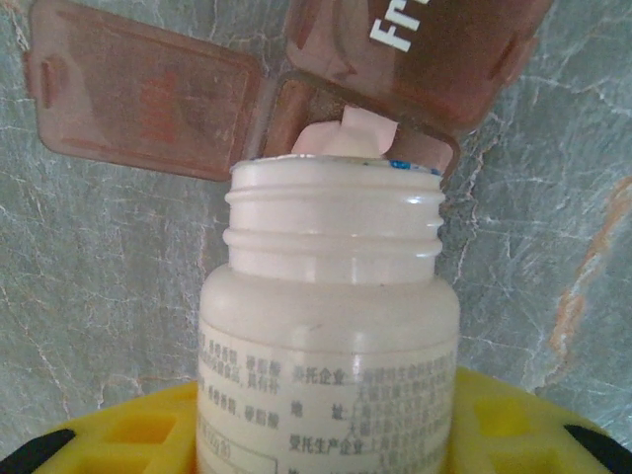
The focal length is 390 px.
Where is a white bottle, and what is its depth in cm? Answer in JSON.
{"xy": [331, 326], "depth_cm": 5.2}
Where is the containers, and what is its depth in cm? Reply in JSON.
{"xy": [296, 114], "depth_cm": 7.9}
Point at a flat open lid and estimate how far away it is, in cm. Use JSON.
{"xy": [148, 99], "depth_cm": 7.4}
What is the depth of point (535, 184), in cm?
9.1
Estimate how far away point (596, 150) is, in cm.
8.4
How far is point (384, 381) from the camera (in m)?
0.053
